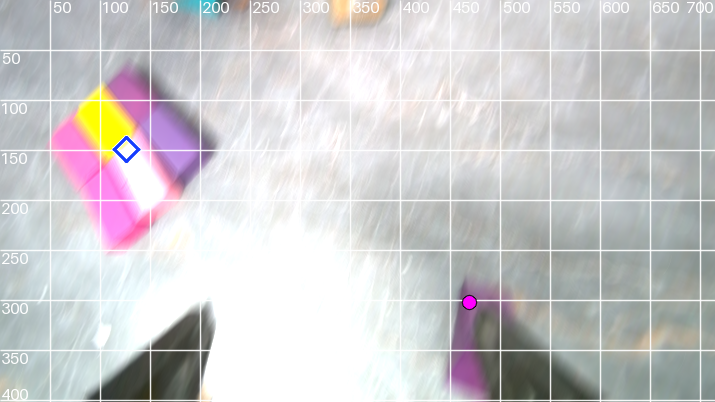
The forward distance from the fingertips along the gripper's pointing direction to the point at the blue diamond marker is one hundred forty-four millimetres.
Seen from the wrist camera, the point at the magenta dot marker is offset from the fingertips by seventy-seven millimetres right.
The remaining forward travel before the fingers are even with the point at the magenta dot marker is fifty-four millimetres.
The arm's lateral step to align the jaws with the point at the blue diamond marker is one hundred eighty millimetres left.
